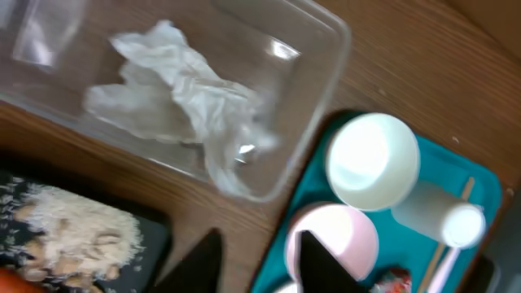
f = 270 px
[request] Give the fingertip-relative position of the tray at <408, 248>, gripper frame.
A) left by 0.225 m, then up by 0.244 m, then forward by 0.222 m B) left by 0.225 m, then down by 0.244 m, then forward by 0.222 m C) right by 0.225 m, then down by 0.244 m, then forward by 0.222 m D) right by 0.225 m, then up by 0.244 m, then forward by 0.222 m
[reply] C) right by 0.225 m, then down by 0.244 m, then forward by 0.222 m
[request] How far must I translate sideways so my jaws align with the chopstick at <470, 181>?
A) left by 0.317 m B) right by 0.317 m
[reply] B) right by 0.317 m
[request] Would the chopstick at <470, 181> remain out ahead of the end effector after it moves 0.18 m forward?
A) No B) Yes
[reply] B) Yes
